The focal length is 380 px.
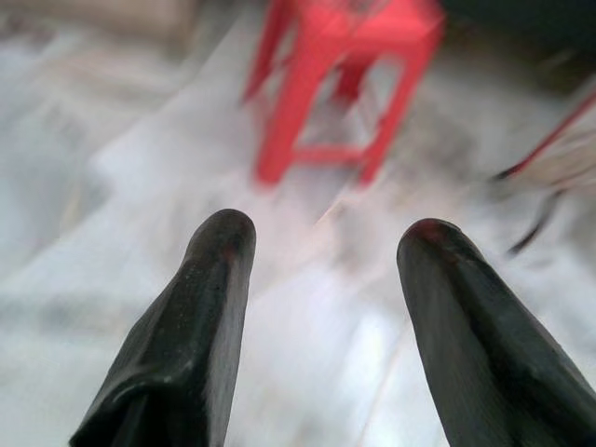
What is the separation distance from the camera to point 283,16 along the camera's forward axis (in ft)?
2.795

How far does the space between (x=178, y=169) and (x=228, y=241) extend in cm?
90.4

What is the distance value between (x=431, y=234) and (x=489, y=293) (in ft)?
0.091

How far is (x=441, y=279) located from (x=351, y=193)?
0.960 m

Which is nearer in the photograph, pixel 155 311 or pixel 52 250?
pixel 155 311

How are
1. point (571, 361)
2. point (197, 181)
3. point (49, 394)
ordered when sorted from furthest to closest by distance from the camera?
1. point (197, 181)
2. point (49, 394)
3. point (571, 361)

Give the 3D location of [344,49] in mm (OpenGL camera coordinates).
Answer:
(78, 315, -684)

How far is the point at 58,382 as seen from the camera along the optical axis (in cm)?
66.6

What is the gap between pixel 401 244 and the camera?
10.9 cm

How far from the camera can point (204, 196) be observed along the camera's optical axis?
0.914m

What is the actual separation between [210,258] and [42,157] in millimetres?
995

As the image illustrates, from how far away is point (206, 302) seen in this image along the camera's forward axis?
0.207 feet

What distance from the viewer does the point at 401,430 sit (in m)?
0.777

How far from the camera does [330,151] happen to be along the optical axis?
90.6cm

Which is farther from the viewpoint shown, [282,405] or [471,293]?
[282,405]

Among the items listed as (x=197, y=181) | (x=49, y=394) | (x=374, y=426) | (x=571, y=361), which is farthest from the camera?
(x=197, y=181)

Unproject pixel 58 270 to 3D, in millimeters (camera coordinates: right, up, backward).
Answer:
(-500, -96, -780)

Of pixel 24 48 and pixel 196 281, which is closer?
pixel 196 281

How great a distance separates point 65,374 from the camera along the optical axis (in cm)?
67.5

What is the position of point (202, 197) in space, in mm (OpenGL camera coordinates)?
(-235, 62, -912)

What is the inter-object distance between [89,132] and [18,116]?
6.39 inches

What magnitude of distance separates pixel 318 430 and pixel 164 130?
786mm

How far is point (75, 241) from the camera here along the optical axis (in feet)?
2.663
